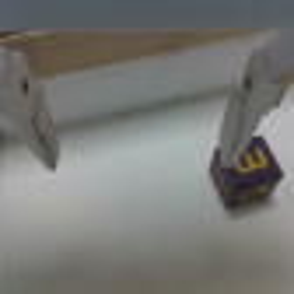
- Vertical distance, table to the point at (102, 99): 2.2cm
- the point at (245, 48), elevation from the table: 4.7cm
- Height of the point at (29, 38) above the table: 10.7cm
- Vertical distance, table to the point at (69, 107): 2.2cm
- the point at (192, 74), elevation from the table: 3.0cm
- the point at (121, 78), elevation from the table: 4.2cm
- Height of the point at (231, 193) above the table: 2.6cm
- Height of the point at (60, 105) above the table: 2.7cm
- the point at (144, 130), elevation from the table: 0.0cm
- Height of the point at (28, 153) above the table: 0.0cm
